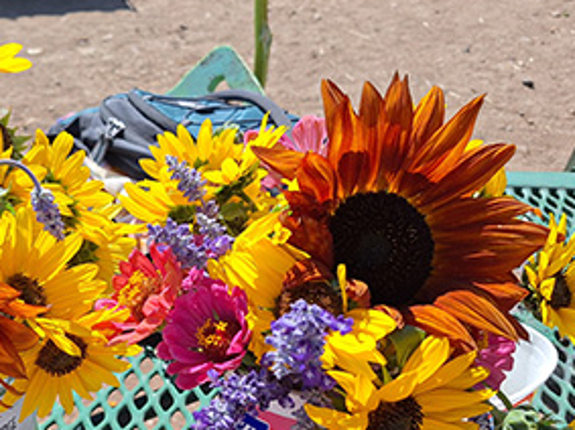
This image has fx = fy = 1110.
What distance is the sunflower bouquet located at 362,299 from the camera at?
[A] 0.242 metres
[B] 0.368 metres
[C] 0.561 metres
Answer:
[C] 0.561 metres
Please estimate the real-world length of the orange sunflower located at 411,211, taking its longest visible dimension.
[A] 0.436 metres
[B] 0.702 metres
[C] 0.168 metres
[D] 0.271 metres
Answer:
[C] 0.168 metres
